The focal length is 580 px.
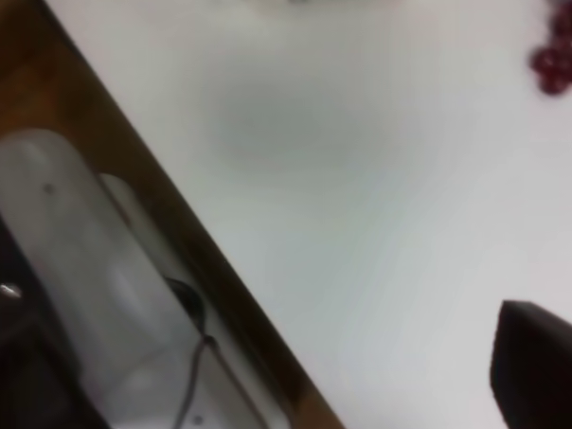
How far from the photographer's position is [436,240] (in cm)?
38.9

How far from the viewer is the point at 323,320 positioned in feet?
1.267

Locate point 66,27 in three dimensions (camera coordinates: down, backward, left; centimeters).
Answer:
(-14.1, -45.0, 16.6)

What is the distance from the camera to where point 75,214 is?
537 millimetres

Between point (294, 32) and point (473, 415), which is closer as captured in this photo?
point (473, 415)

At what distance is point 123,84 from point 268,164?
126 millimetres

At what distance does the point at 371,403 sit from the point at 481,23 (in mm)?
273

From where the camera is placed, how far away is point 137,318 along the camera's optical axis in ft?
1.683

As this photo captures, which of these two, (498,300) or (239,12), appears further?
(239,12)

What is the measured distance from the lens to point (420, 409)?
0.368 meters

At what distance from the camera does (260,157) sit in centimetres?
41.5

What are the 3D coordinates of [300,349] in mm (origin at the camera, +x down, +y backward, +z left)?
(90, -384, -10)

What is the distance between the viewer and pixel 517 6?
0.415m

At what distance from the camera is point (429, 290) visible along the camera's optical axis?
1.255ft

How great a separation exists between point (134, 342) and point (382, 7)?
34.1cm

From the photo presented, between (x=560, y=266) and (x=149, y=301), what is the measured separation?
0.333 m

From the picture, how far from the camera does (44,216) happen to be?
537 millimetres

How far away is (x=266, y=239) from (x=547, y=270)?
7.31 inches

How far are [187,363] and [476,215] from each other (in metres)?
0.277

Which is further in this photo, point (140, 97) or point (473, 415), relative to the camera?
point (140, 97)

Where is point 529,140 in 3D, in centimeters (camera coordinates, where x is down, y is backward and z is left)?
(-5.0, -39.5, -16.4)
